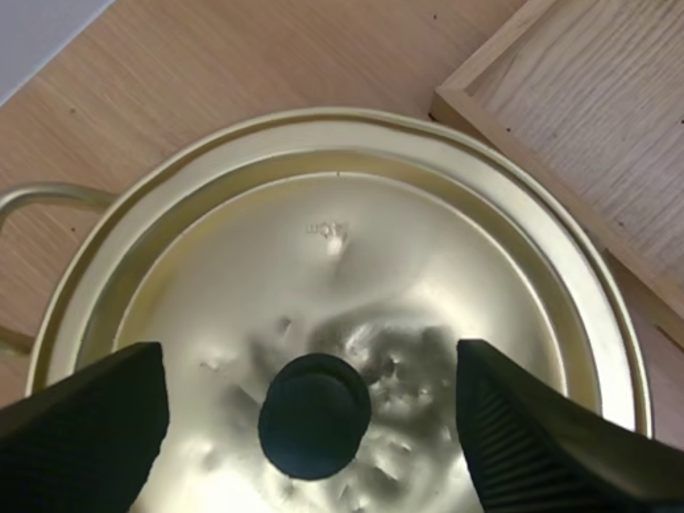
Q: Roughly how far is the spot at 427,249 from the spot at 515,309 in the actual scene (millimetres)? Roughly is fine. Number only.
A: 30
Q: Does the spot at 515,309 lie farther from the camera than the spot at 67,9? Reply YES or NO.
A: NO
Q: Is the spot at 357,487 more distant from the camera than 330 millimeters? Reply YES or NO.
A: NO
